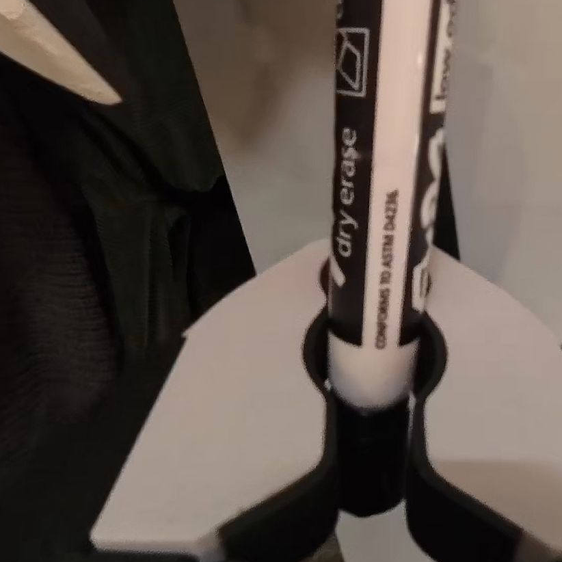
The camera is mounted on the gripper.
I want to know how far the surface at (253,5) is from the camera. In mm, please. 199
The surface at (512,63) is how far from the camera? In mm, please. 173
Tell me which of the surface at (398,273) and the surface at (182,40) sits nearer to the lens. surface at (398,273)
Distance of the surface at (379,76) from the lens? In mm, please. 76
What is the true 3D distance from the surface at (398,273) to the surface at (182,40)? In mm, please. 269
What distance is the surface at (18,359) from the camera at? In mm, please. 295
